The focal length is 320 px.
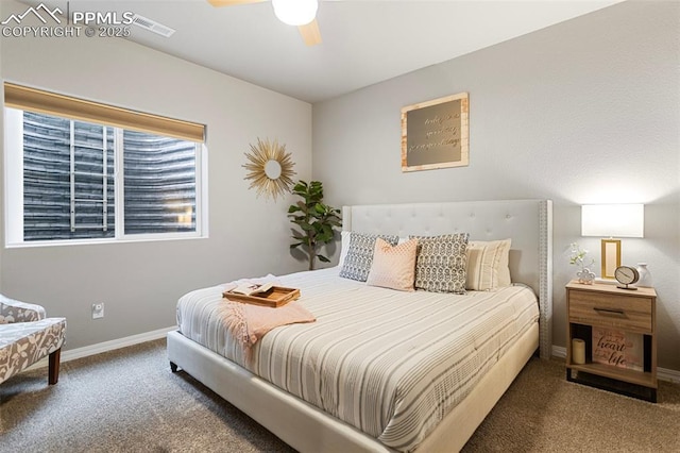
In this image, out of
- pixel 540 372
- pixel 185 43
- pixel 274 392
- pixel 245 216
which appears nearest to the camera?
pixel 274 392

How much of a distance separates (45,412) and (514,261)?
350cm

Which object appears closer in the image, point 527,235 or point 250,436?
point 250,436

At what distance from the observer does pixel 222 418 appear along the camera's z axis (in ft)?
6.12

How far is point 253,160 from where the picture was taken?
12.8ft

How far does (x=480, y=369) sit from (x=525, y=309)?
976mm

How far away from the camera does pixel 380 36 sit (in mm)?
2836

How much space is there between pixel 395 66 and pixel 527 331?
110 inches

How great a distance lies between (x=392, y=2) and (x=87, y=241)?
3.18 m

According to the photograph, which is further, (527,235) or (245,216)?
(245,216)

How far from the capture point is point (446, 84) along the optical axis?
129 inches

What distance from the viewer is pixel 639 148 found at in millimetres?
2338

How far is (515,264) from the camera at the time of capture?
110 inches

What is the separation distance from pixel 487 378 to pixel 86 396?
2.48m

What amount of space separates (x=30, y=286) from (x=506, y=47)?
446cm

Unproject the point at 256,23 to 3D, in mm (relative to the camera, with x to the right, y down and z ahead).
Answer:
(-686, -1665, 2635)

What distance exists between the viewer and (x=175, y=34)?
9.23 ft

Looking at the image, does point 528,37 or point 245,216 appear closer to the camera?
point 528,37

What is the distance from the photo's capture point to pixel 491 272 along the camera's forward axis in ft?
8.34

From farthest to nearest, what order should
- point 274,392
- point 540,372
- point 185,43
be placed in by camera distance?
1. point 185,43
2. point 540,372
3. point 274,392

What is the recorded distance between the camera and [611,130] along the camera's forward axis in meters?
2.43

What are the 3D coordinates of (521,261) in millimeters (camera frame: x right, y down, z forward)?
(1564, 298, 2766)

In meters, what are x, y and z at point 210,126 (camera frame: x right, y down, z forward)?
(-1.41, -1.10, 3.51)
